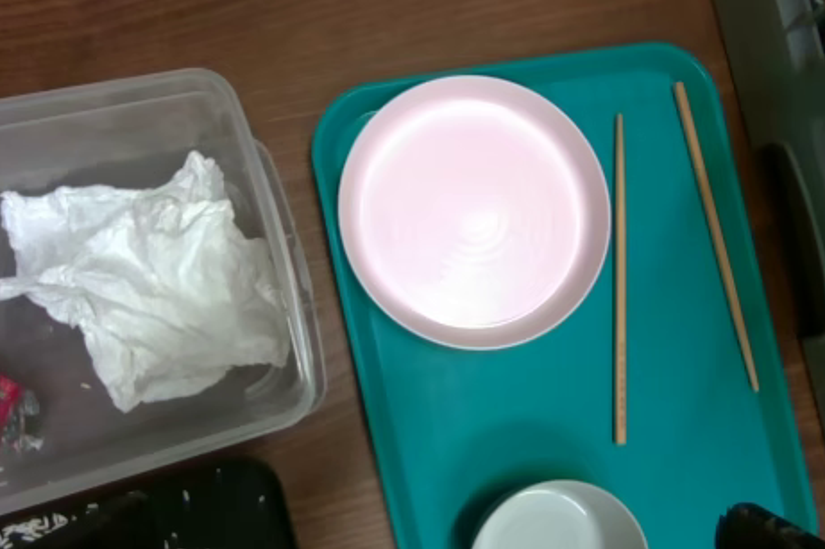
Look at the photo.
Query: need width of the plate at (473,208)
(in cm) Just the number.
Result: 18.8
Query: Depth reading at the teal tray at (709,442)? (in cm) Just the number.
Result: 43.1
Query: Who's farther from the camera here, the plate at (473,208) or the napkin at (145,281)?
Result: plate
